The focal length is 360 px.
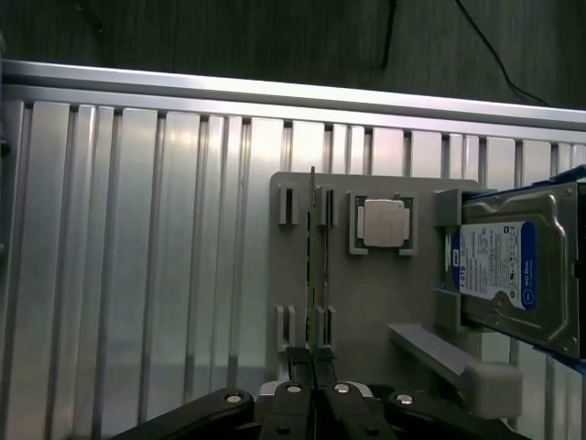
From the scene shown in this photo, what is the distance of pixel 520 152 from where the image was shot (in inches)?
14.69

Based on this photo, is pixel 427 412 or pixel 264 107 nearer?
pixel 427 412

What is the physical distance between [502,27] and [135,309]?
1.56 m

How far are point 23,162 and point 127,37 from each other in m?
1.05

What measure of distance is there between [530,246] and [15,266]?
41.4 cm

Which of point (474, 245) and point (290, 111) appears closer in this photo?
point (474, 245)

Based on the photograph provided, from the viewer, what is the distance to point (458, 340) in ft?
1.13

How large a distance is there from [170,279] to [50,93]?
0.668 ft

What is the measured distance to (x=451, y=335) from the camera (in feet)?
1.13

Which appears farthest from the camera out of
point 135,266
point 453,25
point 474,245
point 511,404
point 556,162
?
point 453,25

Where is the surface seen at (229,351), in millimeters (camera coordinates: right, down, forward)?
(-58, 118, 334)

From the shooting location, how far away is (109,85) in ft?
1.10

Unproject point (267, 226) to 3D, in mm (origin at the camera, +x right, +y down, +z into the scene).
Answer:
(-23, 2, 338)

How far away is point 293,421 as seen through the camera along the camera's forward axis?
0.290 feet

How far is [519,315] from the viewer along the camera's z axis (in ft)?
0.79

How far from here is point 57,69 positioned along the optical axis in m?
0.33

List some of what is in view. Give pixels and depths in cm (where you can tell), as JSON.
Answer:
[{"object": "slotted grey holder", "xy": [366, 302], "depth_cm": 33.7}, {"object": "square silver chip", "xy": [384, 224], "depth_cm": 32.9}, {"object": "hard drive", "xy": [513, 266], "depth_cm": 24.8}, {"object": "ram", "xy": [309, 257]}]

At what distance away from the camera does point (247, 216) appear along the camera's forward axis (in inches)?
13.32
